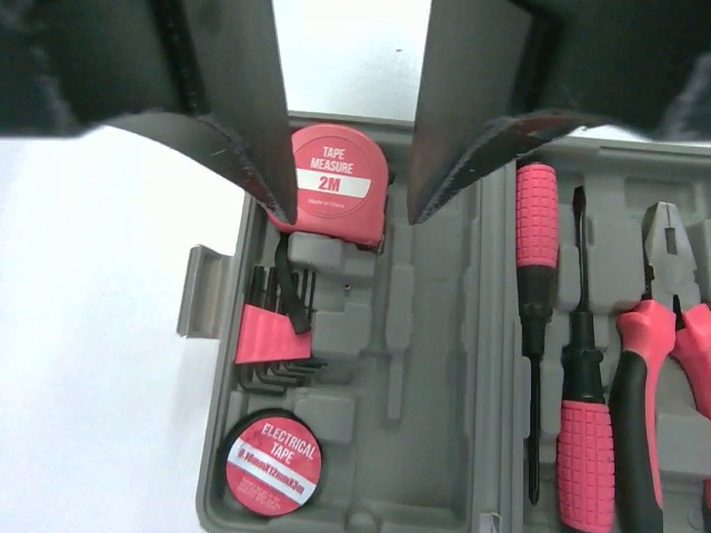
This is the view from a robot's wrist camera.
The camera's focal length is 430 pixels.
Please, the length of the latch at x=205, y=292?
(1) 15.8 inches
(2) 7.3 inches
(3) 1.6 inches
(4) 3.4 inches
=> 3
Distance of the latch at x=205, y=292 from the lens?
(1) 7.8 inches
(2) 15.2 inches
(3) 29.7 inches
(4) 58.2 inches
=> 1
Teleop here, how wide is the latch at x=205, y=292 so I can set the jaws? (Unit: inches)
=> 0.8 inches
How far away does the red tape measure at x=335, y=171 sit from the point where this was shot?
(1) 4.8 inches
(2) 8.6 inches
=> 2
